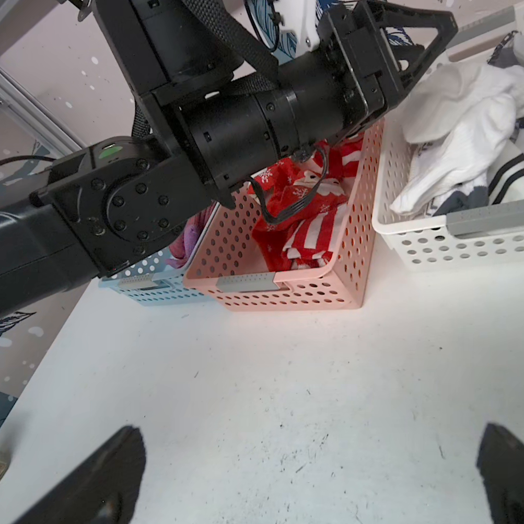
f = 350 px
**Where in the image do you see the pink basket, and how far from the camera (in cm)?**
(294, 296), 38.0 centimeters

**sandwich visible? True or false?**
false

